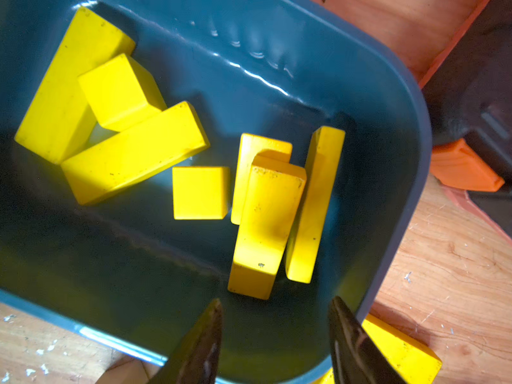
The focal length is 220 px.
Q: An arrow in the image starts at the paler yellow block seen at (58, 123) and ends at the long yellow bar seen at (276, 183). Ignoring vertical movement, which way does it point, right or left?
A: right
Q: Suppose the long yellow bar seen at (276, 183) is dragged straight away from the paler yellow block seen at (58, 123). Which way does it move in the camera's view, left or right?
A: right
